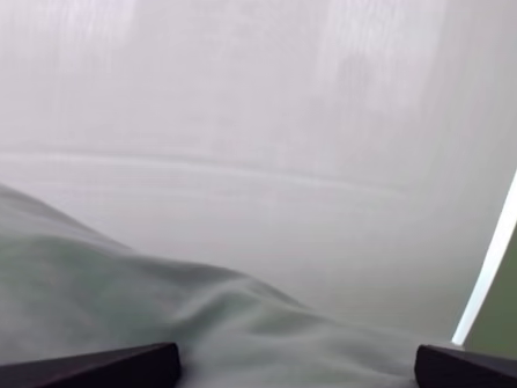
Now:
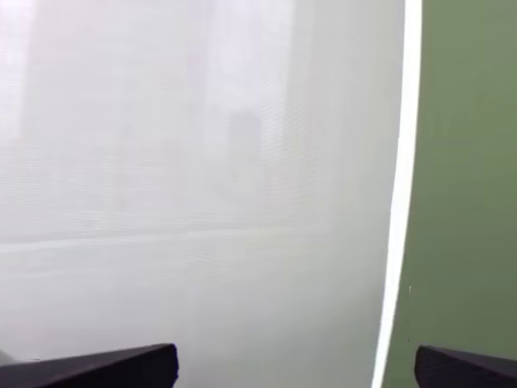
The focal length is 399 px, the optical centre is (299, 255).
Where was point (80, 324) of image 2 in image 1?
[243, 255]
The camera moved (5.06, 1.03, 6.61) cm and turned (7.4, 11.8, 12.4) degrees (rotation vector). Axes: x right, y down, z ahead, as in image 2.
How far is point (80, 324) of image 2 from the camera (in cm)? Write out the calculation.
Same point in image 1: (243, 255)
Lens distortion: too large to triangulate
Depth ≈ 26.0 cm
